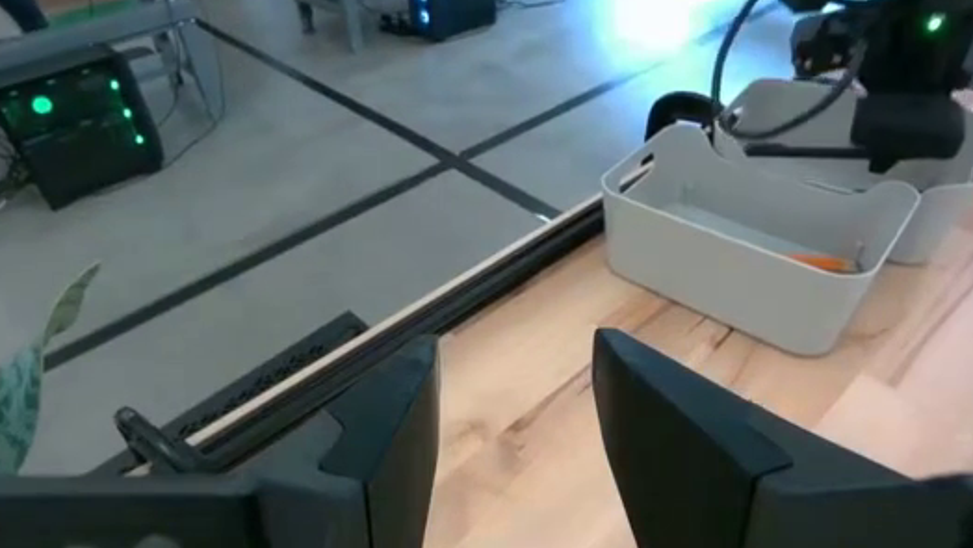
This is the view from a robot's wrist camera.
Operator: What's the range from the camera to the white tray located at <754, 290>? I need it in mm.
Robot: Roughly 406 mm
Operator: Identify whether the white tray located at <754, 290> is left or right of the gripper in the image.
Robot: Right
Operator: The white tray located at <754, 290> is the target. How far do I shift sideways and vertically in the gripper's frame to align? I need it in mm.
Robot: Right by 190 mm / down by 108 mm
